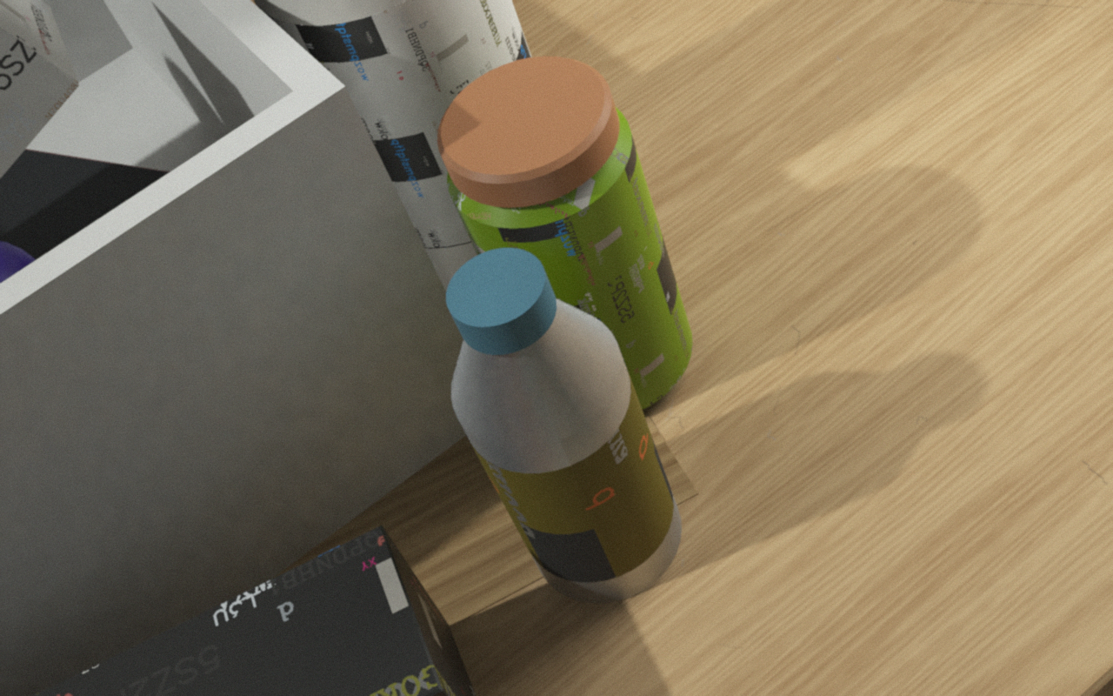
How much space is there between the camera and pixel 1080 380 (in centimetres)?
50.4

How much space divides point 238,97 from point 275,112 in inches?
5.02

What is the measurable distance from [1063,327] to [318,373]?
0.270 metres

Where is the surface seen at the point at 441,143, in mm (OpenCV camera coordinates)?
(-38, -67, 467)

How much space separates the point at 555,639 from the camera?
49.4 centimetres

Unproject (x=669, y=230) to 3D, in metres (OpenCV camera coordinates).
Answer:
(0.048, -0.050, 0.602)

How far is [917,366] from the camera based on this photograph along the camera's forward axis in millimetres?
526

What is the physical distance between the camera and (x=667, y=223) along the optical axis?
60.6cm

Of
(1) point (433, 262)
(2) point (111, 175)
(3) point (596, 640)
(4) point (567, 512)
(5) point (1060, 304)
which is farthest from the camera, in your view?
(2) point (111, 175)

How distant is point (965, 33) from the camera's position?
63.0 cm

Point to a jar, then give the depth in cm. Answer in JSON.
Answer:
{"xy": [569, 204], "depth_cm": 45.8}

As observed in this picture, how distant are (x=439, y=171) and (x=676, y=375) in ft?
0.390

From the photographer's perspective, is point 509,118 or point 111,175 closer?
point 509,118

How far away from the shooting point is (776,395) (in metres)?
0.535

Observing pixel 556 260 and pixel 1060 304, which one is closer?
pixel 556 260

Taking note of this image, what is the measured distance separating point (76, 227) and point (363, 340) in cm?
25.9

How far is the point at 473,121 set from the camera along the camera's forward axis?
0.469 meters

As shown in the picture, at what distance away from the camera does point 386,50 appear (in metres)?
0.496
